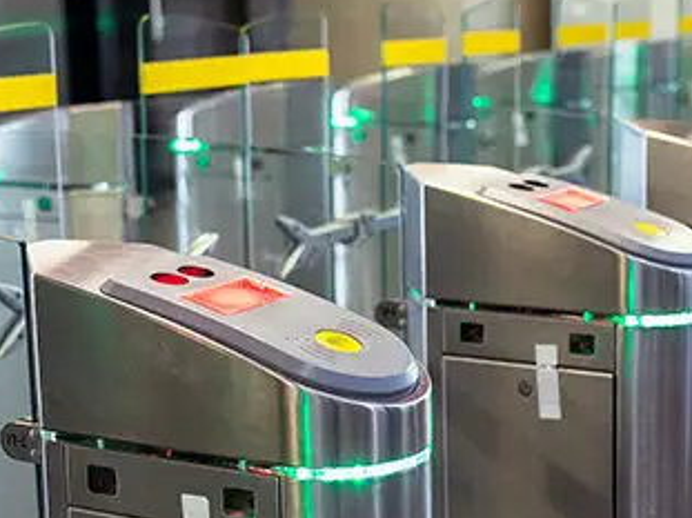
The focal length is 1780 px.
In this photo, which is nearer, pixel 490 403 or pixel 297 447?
pixel 297 447

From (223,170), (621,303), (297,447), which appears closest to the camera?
(297,447)

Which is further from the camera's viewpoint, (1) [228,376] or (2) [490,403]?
(2) [490,403]

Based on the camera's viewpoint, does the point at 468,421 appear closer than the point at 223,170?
Yes

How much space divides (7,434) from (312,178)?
2177mm

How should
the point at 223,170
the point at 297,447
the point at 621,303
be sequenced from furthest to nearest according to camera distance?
the point at 223,170 → the point at 621,303 → the point at 297,447

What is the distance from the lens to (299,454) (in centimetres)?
177

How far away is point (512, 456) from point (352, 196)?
6.62ft

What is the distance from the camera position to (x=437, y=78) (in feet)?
17.7

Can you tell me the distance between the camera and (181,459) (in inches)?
72.5

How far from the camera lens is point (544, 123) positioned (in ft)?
19.3

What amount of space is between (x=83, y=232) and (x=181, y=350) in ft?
6.73

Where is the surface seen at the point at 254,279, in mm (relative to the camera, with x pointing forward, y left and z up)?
(1977, 101, -22)

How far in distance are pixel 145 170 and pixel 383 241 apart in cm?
104

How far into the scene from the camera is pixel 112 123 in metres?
3.91

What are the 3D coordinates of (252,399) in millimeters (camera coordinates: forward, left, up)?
(1776, 93, -140)

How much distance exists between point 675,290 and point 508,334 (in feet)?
0.78

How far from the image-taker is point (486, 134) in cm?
563

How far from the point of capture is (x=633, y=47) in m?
6.50

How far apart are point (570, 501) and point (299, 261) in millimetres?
897

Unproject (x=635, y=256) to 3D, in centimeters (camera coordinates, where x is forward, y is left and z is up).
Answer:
(234, -38, 0)

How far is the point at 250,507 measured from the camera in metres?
1.82

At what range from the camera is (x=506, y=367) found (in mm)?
2458
